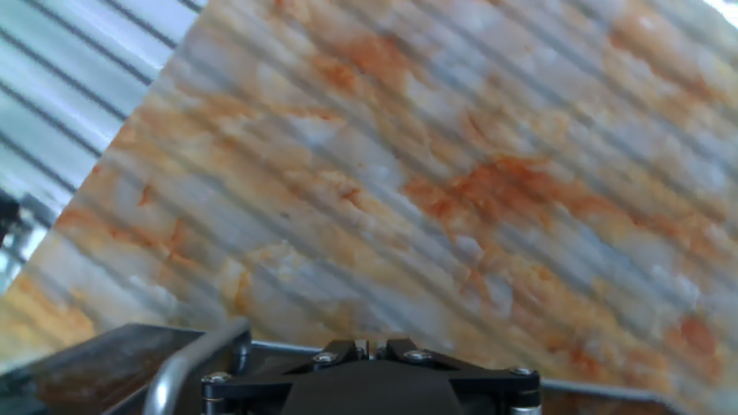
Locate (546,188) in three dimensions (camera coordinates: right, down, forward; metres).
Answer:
(0.155, -0.024, 0.470)

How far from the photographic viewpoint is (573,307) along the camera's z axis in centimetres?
46.8

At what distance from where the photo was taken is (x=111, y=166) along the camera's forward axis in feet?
1.548

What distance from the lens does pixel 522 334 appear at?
1.535 ft

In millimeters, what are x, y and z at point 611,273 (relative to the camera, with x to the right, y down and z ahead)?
(213, 53, 469)

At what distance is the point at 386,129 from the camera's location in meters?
0.471

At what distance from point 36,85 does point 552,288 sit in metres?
0.503

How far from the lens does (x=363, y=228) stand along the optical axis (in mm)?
470

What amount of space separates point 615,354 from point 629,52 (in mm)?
271

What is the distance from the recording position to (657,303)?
0.468 metres

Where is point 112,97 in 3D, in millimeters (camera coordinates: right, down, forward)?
(-236, -106, 473)

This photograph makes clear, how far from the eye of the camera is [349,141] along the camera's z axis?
0.471 m

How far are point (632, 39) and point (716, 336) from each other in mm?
277

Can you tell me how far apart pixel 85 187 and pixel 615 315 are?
1.605ft

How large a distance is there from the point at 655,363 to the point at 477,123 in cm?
26.7

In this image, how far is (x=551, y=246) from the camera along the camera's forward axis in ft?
1.540

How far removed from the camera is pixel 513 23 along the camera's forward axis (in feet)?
1.544

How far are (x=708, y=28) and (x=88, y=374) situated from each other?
1.852 ft
